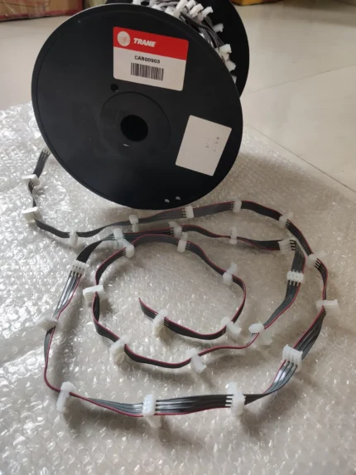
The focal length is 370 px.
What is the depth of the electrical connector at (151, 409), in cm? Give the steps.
Opposite edges: (146, 395), (156, 428)
Physical size ≈ 2.9 cm
Apparent size = √((156 − 146)² + (428 − 395)²) = 34 px
Depth = focal length × physical size ÷ apparent size = 370 × 2.9 ÷ 34 = 31.6 cm
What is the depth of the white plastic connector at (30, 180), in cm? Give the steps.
Opposite edges: (25, 175), (39, 187)
Physical size ≈ 2.7 cm
Apparent size = √((39 − 25)² + (187 − 175)²) = 18 px
Depth = focal length × physical size ÷ apparent size = 370 × 2.7 ÷ 18 = 55.5 cm
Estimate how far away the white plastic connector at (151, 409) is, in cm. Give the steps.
Opposite edges: (146, 395), (156, 428)
Physical size ≈ 2.9 cm
Apparent size = √((156 − 146)² + (428 − 395)²) = 34 px
Depth = focal length × physical size ÷ apparent size = 370 × 2.9 ÷ 34 = 31.6 cm
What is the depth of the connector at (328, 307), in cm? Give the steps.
Opposite edges: (316, 307), (339, 306)
Physical size ≈ 2.4 cm
Apparent size = √((339 − 316)² + (307 − 306)²) = 23 px
Depth = focal length × physical size ÷ apparent size = 370 × 2.4 ÷ 23 = 38.6 cm
